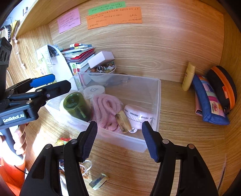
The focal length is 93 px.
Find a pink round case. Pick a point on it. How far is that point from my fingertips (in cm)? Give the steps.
Where the fingertips would meet: pixel (119, 126), depth ≈ 12.9 cm
Pink round case: pixel (138, 115), depth ≈ 16.0 cm
Forward = object depth - fingertip depth = 16.0 - 12.9 = 3.1 cm
Right of the fingertips ≈ 3.3 cm
Down from the fingertips ≈ -1.0 cm
Straight-line distance = √(forward² + right² + down²) = √(3.1² + 3.3² + (-1.0)²) = 4.6 cm
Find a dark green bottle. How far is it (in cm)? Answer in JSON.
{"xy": [76, 106], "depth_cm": 14.1}
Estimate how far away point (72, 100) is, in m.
0.150
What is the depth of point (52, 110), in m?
0.177
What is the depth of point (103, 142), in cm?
19.1
